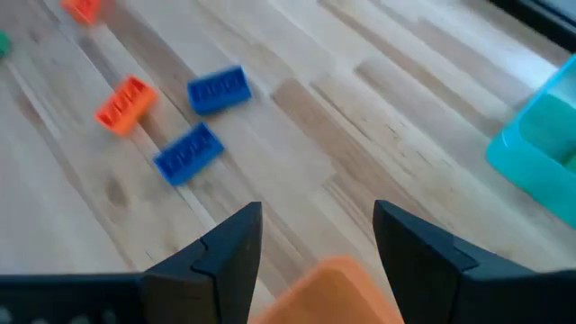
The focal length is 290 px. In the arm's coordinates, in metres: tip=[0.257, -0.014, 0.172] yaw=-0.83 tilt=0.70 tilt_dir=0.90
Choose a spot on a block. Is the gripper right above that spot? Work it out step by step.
Block: at (189, 154)
Going straight down, the gripper lands at: (330, 242)
Error right in the image ≈ -0.143 m
Error up in the image ≈ 0.088 m
Image right, in the arm's axes = (cos(yaw), sin(yaw)) = (cos(-0.83), sin(-0.83)) = (0.675, -0.738)
Image up, in the arm's axes = (-sin(yaw), cos(yaw)) = (0.738, 0.675)
Move = error right * image right + error up * image up = -0.143 * (0.675, -0.738) + 0.088 * (0.738, 0.675) = (-0.032, 0.165) m
Goal = tip + move = (0.257, -0.014) + (-0.032, 0.165) = (0.225, 0.151) m
Length of the move = sqrt((-0.032)^2 + 0.165^2) = 0.168 m
Lined up (within 0.02 m)? 0.168 >= 0.02, so no
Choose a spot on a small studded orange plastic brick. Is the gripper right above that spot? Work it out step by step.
Small studded orange plastic brick: at (121, 112)
Going straight down, the gripper lands at: (330, 242)
Error right in the image ≈ -0.229 m
Error up in the image ≈ 0.142 m
Image right, in the arm's axes = (cos(yaw), sin(yaw)) = (cos(-0.83), sin(-0.83)) = (0.675, -0.738)
Image up, in the arm's axes = (-sin(yaw), cos(yaw)) = (0.738, 0.675)
Move = error right * image right + error up * image up = -0.229 * (0.675, -0.738) + 0.142 * (0.738, 0.675) = (-0.050, 0.265) m
Goal = tip + move = (0.257, -0.014) + (-0.050, 0.265) = (0.207, 0.251) m
Length of the move = sqrt((-0.050)^2 + 0.265^2) = 0.270 m
Lined up (within 0.02 m)? 0.270 >= 0.02, so no
